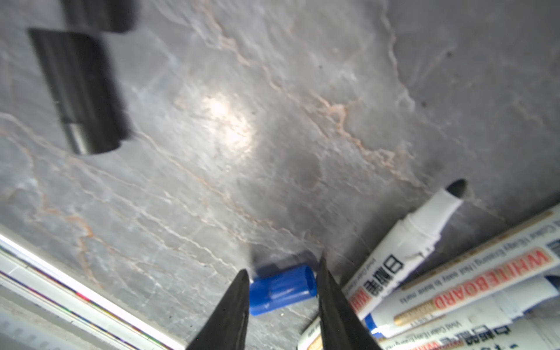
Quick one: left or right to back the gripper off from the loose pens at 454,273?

left

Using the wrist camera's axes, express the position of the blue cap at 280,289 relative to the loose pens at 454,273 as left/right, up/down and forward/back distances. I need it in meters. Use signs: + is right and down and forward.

(-0.070, +0.015, +0.015)

